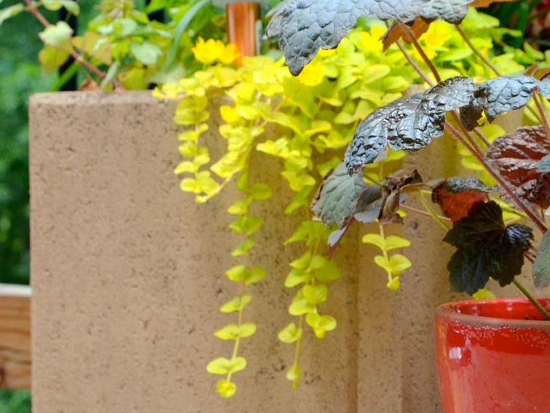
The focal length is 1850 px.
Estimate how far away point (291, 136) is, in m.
1.257
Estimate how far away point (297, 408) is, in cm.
129.4
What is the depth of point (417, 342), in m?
1.266
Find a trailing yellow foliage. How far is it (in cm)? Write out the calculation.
Pixel: (316, 150)
Endpoints: (207, 369), (478, 12)
Apparent size = sqrt((478 - 207)**2 + (369 - 12)**2) = 448 px
Real size ~ 30.4 cm
Distance from the camera = focal length * real size / apparent size = 1850 * 30.4 / 448 = 125.5 cm
